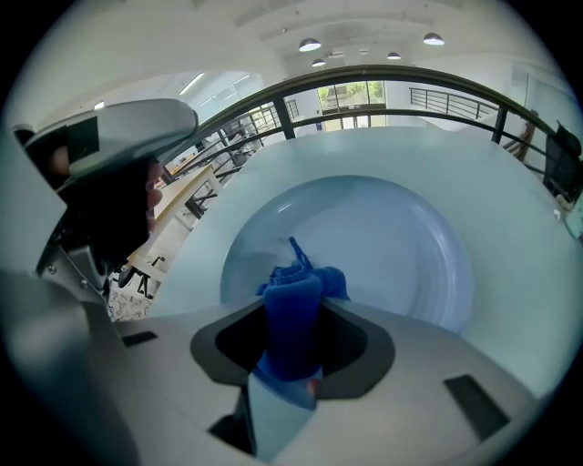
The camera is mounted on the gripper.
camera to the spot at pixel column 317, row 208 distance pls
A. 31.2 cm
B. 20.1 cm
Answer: B
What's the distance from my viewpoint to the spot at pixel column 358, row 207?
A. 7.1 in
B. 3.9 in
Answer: A
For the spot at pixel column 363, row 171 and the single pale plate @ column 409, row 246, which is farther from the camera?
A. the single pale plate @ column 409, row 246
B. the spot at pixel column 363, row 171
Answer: B
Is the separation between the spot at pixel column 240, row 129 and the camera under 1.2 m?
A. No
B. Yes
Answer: A
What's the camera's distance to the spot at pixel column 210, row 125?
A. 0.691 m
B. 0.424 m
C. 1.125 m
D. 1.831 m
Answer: A
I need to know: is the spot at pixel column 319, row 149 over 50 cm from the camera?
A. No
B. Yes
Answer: A
